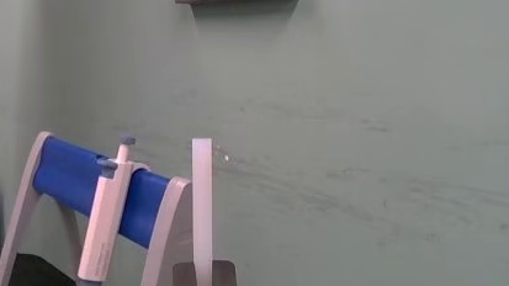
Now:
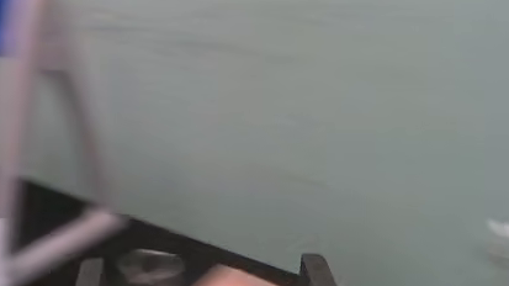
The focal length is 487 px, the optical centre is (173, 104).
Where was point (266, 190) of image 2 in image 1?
out of view
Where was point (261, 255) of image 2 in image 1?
out of view
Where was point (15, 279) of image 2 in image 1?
out of view
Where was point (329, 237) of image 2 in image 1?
out of view
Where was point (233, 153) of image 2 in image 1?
out of view
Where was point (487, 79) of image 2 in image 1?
out of view
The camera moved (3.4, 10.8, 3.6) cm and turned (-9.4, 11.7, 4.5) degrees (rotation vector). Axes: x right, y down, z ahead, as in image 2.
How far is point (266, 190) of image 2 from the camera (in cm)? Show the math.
Match in image 1: out of view, so can't triangulate
Depth by eye: about 76.0 cm
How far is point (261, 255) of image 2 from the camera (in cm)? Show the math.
Match in image 1: out of view, so can't triangulate
Depth by eye: about 79.7 cm
